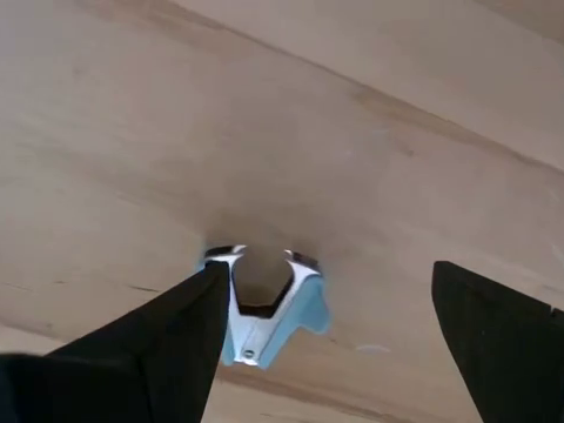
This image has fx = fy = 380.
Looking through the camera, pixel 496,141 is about sixteen centimetres away.
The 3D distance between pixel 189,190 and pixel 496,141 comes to thirteen centimetres.
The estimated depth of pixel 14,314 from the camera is sixteen centimetres.
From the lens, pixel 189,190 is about fifteen centimetres away.
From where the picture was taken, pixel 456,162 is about sixteen centimetres away.
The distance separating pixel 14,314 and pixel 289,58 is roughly fifteen centimetres.
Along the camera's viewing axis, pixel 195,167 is fifteen centimetres out.
